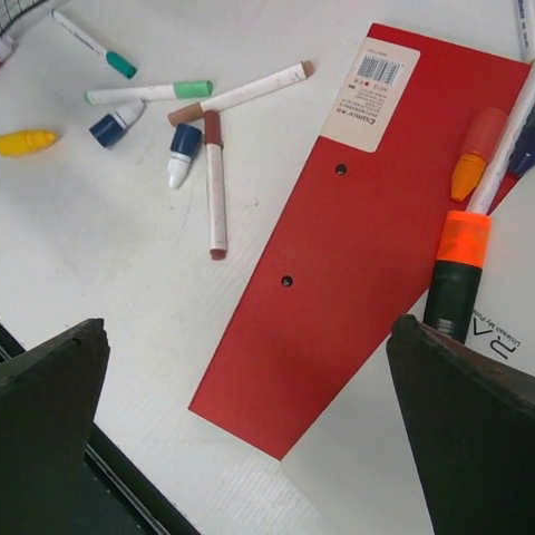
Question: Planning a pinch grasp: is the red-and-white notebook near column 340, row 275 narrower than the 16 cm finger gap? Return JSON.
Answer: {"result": true}

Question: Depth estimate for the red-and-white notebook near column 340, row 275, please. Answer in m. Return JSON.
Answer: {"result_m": 0.322}

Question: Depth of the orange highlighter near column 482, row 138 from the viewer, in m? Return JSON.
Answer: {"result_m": 0.295}

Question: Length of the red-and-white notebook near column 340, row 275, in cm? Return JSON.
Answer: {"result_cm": 30.2}

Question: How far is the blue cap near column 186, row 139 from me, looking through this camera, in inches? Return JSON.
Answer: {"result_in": 14.9}

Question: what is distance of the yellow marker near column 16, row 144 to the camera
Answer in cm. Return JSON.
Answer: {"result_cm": 43.6}

